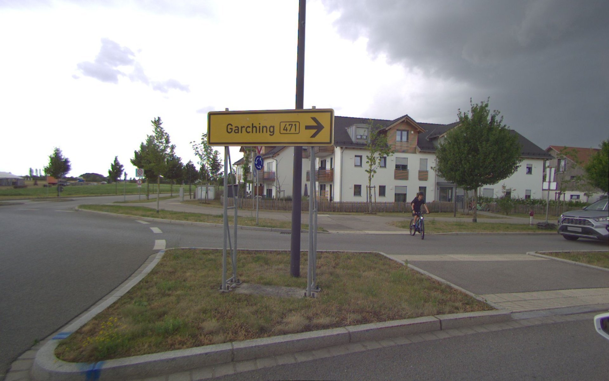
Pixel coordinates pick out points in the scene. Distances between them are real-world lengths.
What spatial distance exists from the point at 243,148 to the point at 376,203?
81.9ft

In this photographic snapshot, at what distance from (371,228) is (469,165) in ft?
27.3

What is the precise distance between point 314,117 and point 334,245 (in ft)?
16.3

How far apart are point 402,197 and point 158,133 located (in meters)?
24.8

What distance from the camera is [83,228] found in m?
9.56

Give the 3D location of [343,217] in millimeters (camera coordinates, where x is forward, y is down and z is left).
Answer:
(17998, 1384, -2085)

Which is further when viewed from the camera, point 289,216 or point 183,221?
point 289,216

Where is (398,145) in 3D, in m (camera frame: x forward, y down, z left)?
(32.82, -4.75, -9.60)

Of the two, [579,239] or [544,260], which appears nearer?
[544,260]

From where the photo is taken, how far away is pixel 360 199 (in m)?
32.1

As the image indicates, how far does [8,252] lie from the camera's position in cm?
604

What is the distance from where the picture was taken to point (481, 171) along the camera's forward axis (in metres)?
17.1

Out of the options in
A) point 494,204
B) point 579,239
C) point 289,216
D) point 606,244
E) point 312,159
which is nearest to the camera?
point 606,244

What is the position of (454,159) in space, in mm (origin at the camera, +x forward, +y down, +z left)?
(17909, -1838, -8485)

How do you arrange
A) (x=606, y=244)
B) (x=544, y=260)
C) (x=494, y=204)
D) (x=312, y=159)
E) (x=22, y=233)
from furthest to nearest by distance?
(x=312, y=159)
(x=494, y=204)
(x=606, y=244)
(x=22, y=233)
(x=544, y=260)

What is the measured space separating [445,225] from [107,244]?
1281 cm

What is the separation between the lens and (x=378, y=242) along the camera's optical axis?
9.25 metres

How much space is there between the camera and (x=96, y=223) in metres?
11.1

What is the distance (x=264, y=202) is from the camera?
2733cm

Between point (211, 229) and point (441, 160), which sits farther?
point (441, 160)

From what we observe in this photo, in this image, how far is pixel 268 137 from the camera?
161 inches

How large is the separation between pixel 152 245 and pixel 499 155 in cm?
1717

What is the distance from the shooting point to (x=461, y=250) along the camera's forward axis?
841cm
